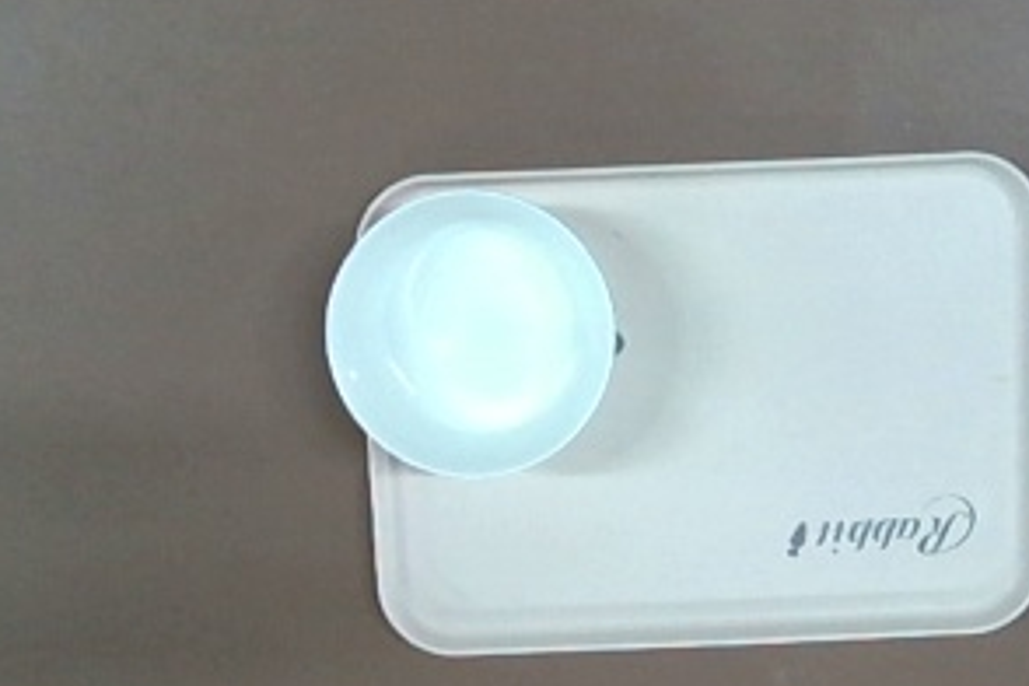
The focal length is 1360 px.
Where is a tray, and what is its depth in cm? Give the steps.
Pixel: (824, 379)
Endpoints: (699, 167), (718, 643)
Size in pixels = sqrt((718 - 699)^2 + (643 - 167)^2) = 476 px
Real size: about 21.8 cm
Distance = focal length * real size / size in pixels = 1360 * 21.8 / 476 = 62.3 cm
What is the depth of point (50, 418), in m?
0.62
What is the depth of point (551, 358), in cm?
59.2
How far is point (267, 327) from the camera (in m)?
0.61
